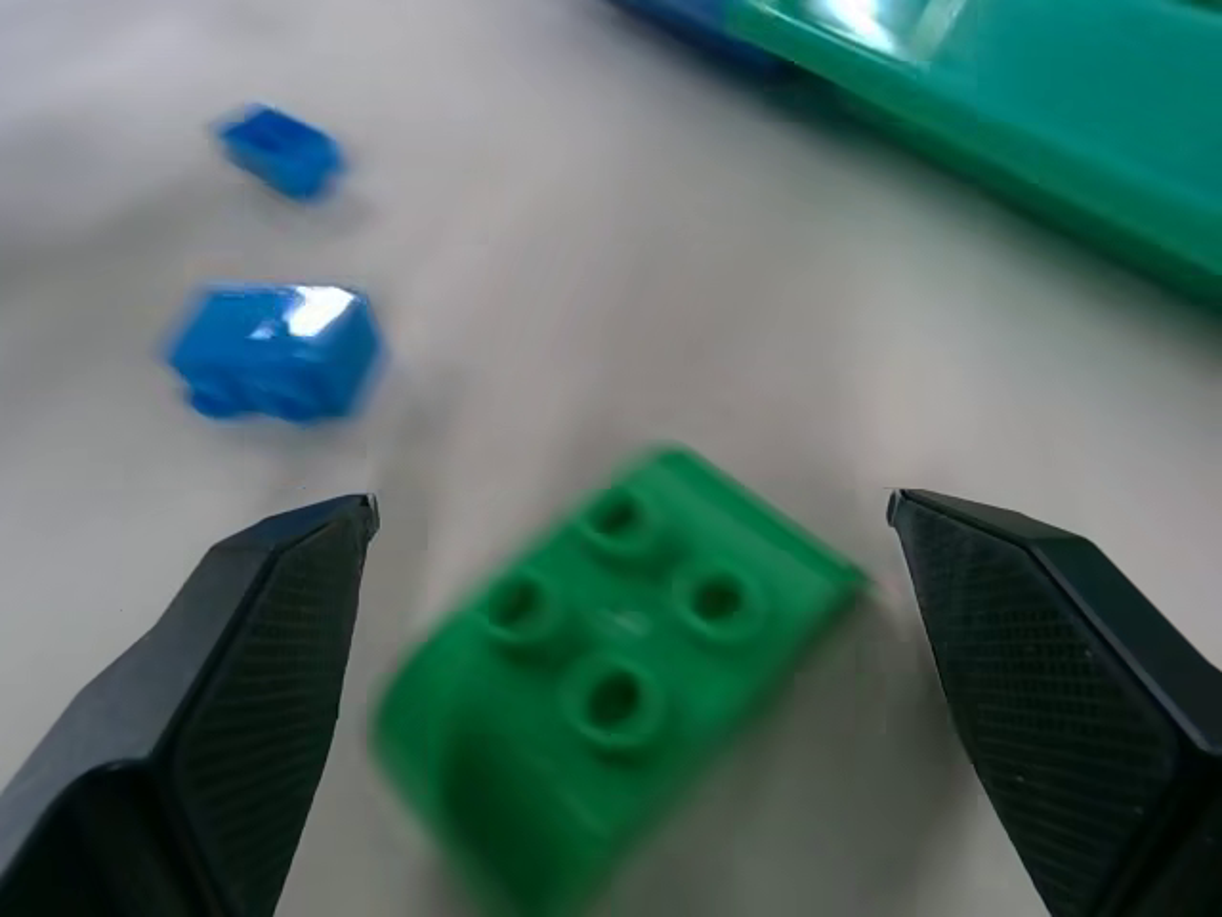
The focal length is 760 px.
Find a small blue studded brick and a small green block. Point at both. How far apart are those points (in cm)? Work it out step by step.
Small blue studded brick: at (264, 348), depth ≈ 12.8 cm
Small green block: at (579, 688), depth ≈ 8.6 cm
Difference in the image plane ≈ 7.0 cm
Depth difference = 12.8 - 8.6 = 4.2 cm
Distance = √(difference in the image plane² + depth difference²) = √(7.0² + 4.2²) = 8.2 cm
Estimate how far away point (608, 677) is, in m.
0.086
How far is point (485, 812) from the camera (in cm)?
8.1
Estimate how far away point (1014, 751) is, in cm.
7.3
